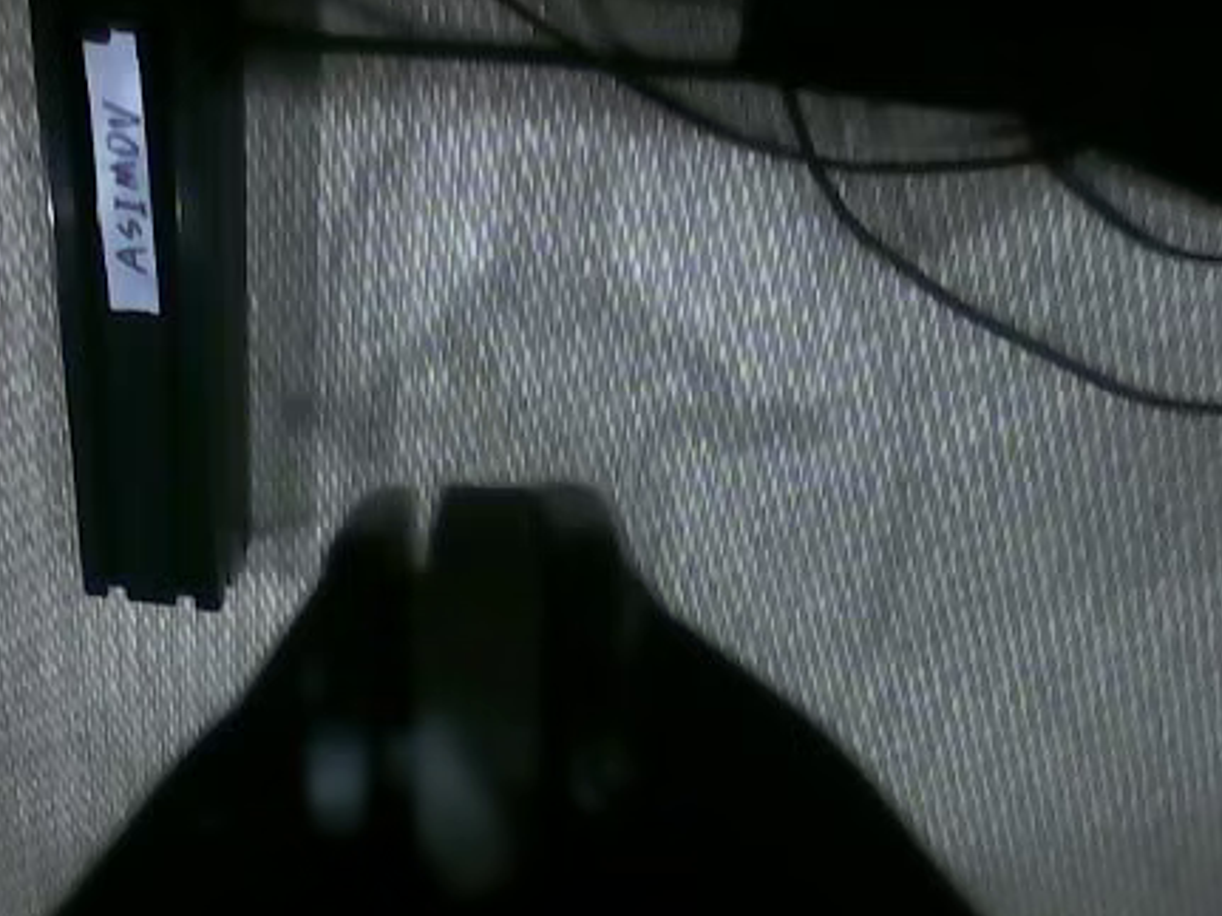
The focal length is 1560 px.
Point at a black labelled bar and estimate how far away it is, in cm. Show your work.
Pixel: (140, 205)
Edge pixels: (47, 156), (243, 153)
Apparent size = √((243 - 47)² + (156 - 153)²) = 196 px
Real size ≈ 6.8 cm
Distance = focal length · real size / apparent size = 1560 · 6.8 / 196 = 54.1 cm
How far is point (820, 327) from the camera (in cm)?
61.4
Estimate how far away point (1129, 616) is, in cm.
68.7
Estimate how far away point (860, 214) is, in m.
0.58
